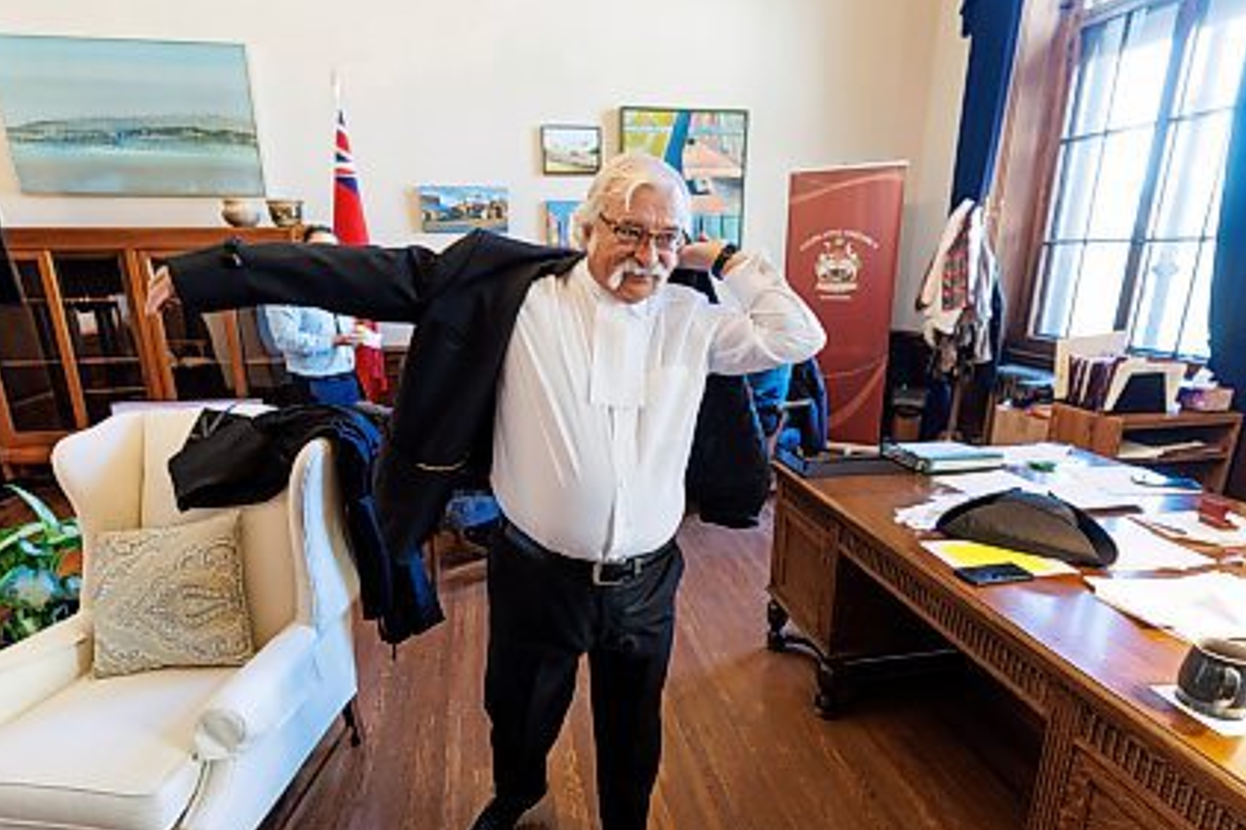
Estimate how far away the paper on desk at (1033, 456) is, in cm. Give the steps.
Opposite edges: (1002, 454), (1072, 453)
Real span ≈ 21.4 cm
Apparent span = √((1072 − 1002)² + (454 − 453)²) = 70 px
Focal length ≈ 700 px
Distance from the camera = focal length × real span ÷ apparent span = 700 × 21.4 ÷ 70 = 214.0 cm
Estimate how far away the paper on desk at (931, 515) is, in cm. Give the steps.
Opposite edges: (895, 522), (969, 500)
Real span ≈ 19.2 cm
Apparent span = √((969 − 895)² + (522 − 500)²) = 77 px
Distance from the camera = focal length × real span ÷ apparent span = 700 × 19.2 ÷ 77 = 174.5 cm
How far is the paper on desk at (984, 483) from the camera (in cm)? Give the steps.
Opposite edges: (934, 491), (1043, 483)
Real span ≈ 29.7 cm
Apparent span = √((1043 − 934)² + (491 − 483)²) = 109 px
Distance from the camera = focal length × real span ÷ apparent span = 700 × 29.7 ÷ 109 = 190.7 cm
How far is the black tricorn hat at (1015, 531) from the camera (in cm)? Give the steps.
Opposite edges: (940, 515), (1118, 555)
Real span ≈ 39.6 cm
Apparent span = √((1118 − 940)² + (555 − 515)²) = 182 px
Distance from the camera = focal length × real span ÷ apparent span = 700 × 39.6 ÷ 182 = 152.3 cm
